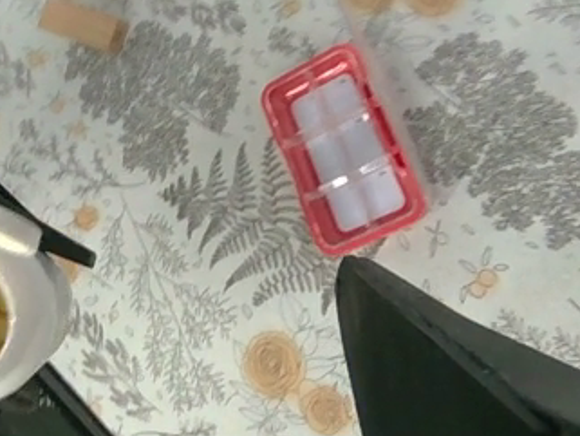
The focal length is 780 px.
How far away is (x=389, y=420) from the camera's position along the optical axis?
0.122 m

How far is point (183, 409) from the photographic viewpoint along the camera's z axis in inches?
19.89

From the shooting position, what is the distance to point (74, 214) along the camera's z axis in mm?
556

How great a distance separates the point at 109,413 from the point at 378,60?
0.291 meters

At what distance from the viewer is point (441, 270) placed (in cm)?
45.2

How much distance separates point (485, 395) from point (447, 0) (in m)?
0.409

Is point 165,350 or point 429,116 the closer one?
point 429,116

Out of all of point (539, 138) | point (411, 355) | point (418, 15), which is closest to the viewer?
point (411, 355)

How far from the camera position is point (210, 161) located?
0.517 m

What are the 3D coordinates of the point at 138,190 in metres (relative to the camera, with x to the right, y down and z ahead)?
(-0.106, -0.019, 0.536)

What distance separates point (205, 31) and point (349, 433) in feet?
0.895

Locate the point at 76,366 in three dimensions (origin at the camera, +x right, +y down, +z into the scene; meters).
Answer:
(-0.151, 0.105, 0.541)

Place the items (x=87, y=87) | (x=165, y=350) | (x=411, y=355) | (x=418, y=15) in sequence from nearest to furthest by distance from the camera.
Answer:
(x=411, y=355)
(x=418, y=15)
(x=165, y=350)
(x=87, y=87)

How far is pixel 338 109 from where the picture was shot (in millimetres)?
479

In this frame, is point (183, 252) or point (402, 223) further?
point (183, 252)

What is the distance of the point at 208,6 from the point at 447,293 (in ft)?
0.805

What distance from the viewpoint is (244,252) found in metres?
0.499

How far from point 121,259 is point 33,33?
0.203 m

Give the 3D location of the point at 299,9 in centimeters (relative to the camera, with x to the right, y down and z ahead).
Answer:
(0.5, -13.3, 50.2)

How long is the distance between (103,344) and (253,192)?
15.2 cm

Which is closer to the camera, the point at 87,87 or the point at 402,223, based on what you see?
the point at 402,223

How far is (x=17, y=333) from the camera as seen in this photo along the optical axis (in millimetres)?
190

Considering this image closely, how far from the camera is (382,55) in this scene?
478 millimetres
